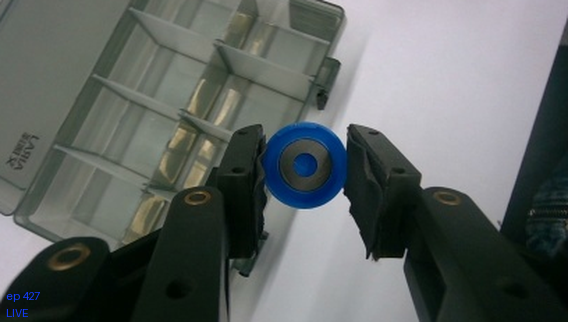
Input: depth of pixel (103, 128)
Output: 22.2 centimeters
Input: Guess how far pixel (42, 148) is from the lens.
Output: 20.7 centimeters
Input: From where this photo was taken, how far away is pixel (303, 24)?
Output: 21.4 centimeters
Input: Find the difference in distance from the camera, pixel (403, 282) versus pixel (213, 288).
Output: 14.7 centimeters
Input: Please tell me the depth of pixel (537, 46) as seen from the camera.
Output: 21.7 centimeters
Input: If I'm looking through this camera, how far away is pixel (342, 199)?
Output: 20.7 centimeters
